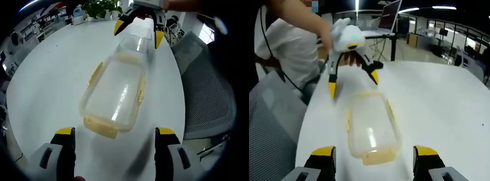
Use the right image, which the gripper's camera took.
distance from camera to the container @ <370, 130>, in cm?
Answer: 20 cm.
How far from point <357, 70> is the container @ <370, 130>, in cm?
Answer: 30 cm.
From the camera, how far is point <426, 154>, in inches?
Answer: 3 in.
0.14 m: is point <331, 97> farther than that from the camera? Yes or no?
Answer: Yes.
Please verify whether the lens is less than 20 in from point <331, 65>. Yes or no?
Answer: Yes.
